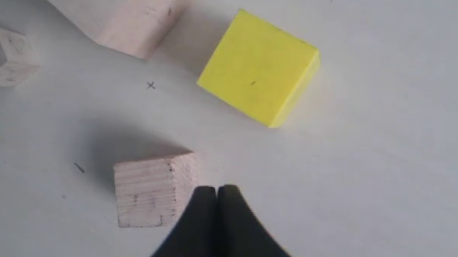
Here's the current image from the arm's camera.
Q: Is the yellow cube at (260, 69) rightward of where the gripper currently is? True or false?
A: true
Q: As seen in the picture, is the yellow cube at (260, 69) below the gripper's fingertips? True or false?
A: false
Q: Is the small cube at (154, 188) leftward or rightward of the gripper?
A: left
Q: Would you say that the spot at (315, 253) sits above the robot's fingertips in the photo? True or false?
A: false
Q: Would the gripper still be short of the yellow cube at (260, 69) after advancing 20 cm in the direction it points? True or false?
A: false
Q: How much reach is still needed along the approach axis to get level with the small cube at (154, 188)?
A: 5.6 in
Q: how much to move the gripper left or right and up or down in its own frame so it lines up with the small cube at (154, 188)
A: 1.7 in left, then 3.1 in down
